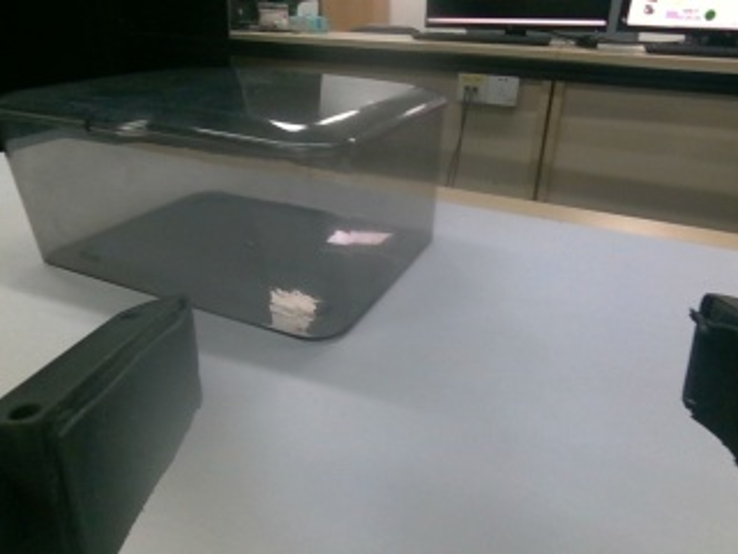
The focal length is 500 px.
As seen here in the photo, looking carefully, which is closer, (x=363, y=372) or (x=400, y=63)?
(x=363, y=372)

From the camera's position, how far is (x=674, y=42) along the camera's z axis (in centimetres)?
142.4

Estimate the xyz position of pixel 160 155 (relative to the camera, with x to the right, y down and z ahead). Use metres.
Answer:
(-0.099, -0.058, 0.245)

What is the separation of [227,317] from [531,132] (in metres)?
1.343

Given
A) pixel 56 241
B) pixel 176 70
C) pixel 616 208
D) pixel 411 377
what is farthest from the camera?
pixel 616 208

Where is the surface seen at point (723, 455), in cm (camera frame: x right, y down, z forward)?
(13.9, 7.0, 18.9)

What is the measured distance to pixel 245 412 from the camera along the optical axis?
21.6 centimetres

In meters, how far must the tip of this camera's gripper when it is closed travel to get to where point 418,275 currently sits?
0.208

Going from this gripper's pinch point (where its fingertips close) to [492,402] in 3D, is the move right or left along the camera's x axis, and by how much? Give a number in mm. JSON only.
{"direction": "right", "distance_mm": 39}

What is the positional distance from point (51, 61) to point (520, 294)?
146.2cm

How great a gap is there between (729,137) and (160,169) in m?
1.462

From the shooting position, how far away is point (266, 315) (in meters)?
0.263

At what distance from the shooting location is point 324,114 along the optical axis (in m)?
0.247

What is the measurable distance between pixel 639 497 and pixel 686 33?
5.536ft

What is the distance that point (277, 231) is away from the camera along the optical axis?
234 millimetres

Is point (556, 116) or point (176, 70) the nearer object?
point (176, 70)

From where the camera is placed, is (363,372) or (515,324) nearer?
(363,372)

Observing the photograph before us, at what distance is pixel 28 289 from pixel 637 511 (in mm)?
335

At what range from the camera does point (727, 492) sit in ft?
0.572

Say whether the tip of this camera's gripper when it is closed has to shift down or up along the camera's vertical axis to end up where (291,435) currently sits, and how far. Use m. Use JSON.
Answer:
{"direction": "down", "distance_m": 0.057}

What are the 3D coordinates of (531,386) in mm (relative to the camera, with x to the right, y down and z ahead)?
(75, 50, 226)

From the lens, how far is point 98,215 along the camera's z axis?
287mm

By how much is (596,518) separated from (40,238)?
342mm

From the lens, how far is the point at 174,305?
8.3cm

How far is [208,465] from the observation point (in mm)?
191

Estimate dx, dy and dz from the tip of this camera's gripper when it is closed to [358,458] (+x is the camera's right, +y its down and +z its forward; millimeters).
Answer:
(-19, 63, 81)

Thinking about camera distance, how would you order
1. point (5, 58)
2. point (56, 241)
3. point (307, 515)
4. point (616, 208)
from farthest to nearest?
point (616, 208)
point (5, 58)
point (56, 241)
point (307, 515)
